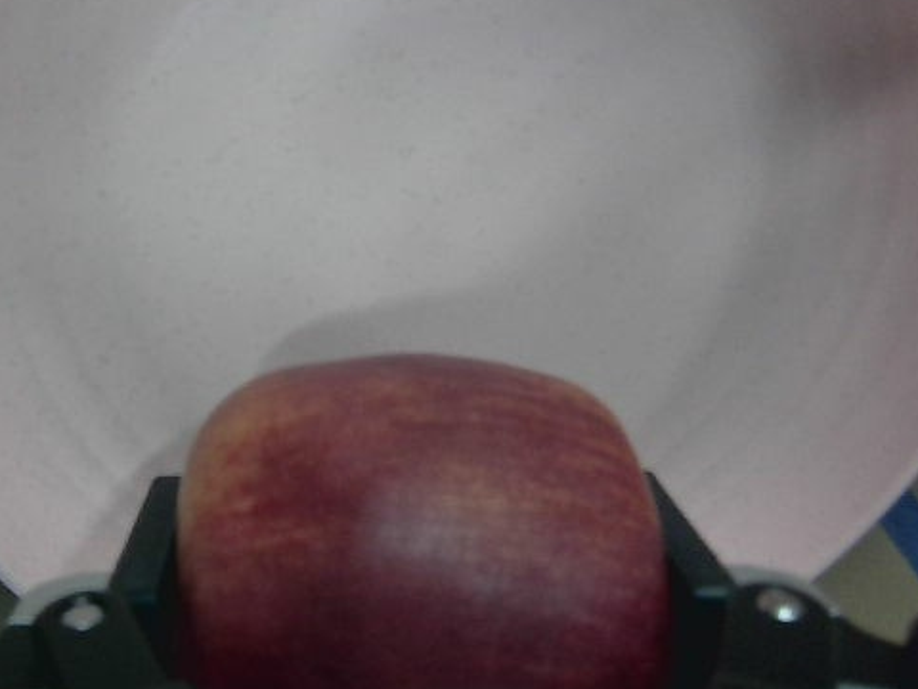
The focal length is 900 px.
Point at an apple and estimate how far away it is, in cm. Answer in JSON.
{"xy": [423, 580], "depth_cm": 11.0}
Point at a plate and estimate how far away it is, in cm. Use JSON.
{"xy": [194, 121], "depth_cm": 14.6}
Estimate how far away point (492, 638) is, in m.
0.109
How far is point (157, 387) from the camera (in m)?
0.157
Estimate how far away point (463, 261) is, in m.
0.159
